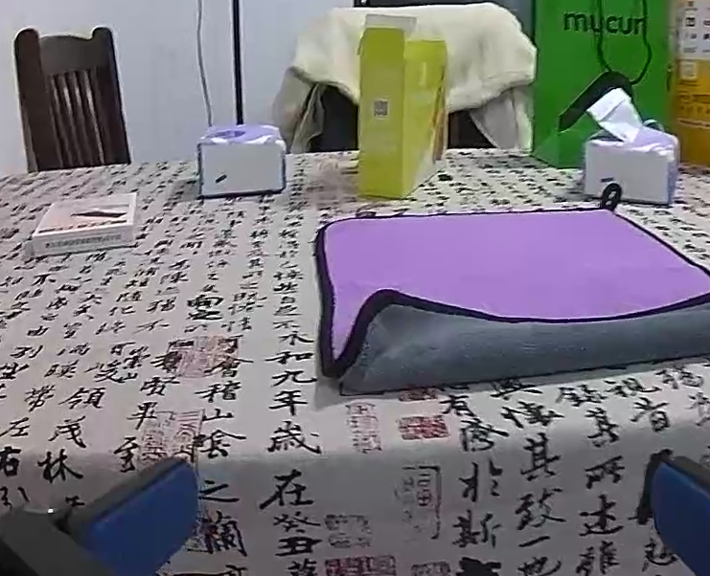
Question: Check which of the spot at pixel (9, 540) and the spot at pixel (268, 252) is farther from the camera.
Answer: The spot at pixel (268, 252)

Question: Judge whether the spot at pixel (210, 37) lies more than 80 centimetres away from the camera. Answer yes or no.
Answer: Yes

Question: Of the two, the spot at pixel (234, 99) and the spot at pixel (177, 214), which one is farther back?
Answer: The spot at pixel (234, 99)

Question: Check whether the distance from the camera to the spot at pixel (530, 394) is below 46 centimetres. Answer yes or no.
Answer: Yes

